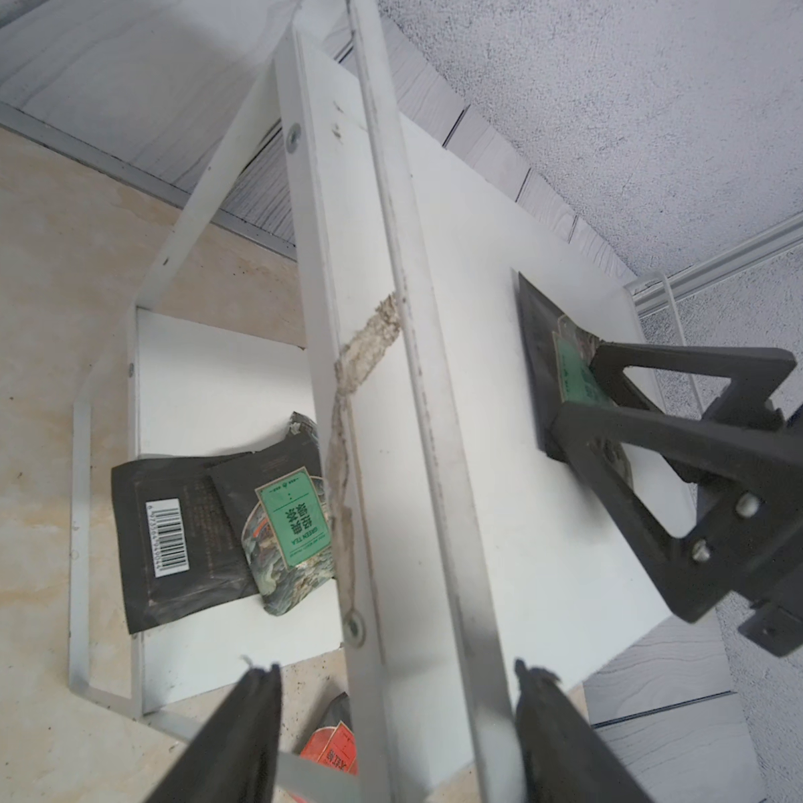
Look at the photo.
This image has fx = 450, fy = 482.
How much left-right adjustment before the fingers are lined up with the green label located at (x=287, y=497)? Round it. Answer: left by 2 inches
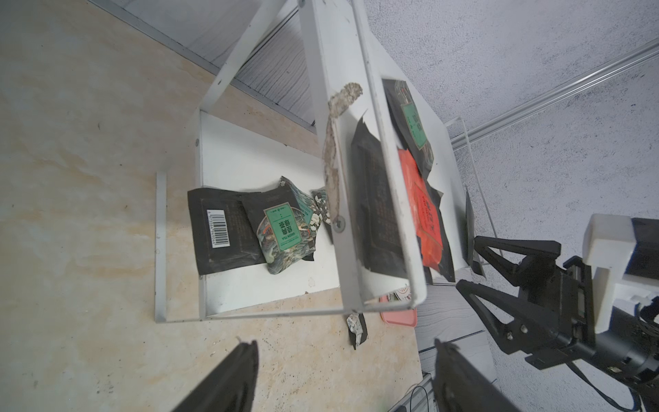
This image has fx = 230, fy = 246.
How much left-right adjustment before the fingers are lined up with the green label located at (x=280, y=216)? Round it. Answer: left by 3 inches
